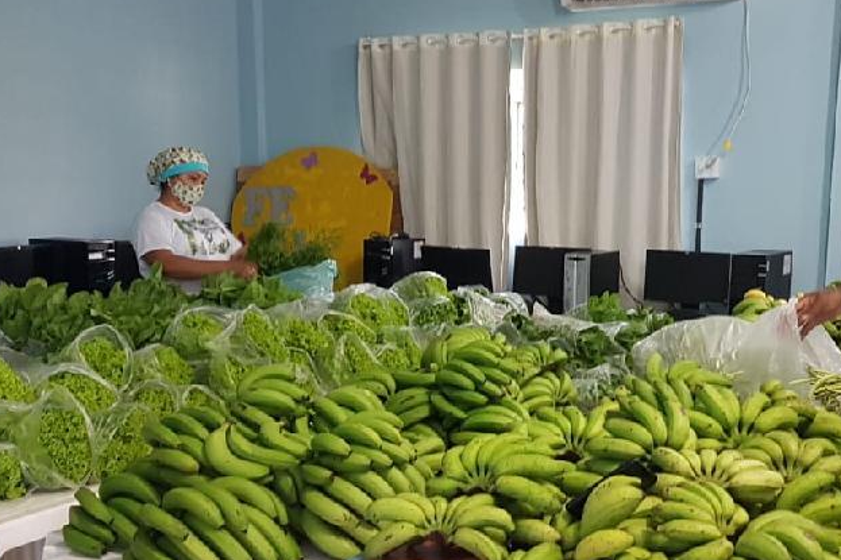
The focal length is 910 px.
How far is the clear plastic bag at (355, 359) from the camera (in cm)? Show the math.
Edge pixels: (333, 365), (381, 365)
Real size ≈ 13.5 cm
Size in the image = 381 − 333 = 48 px
Depth = focal length × real size / size in the image = 910 × 13.5 / 48 = 255.9 cm
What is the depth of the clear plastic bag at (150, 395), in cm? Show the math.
Edge pixels: (131, 387), (179, 406)
Real size ≈ 13.0 cm
Size in the image = √((179 − 131)² + (406 − 387)²) = 52 px
Depth = focal length × real size / size in the image = 910 × 13.0 / 52 = 227.5 cm
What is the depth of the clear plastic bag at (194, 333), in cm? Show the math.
Edge pixels: (225, 307), (188, 360)
Real size ≈ 18.2 cm
Size in the image = √((225 − 188)² + (360 − 307)²) = 65 px
Depth = focal length × real size / size in the image = 910 × 18.2 / 65 = 254.8 cm
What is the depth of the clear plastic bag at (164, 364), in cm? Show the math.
Edge pixels: (133, 362), (195, 371)
Real size ≈ 16.5 cm
Size in the image = √((195 − 133)² + (371 − 362)²) = 63 px
Depth = focal length × real size / size in the image = 910 × 16.5 / 63 = 238.3 cm
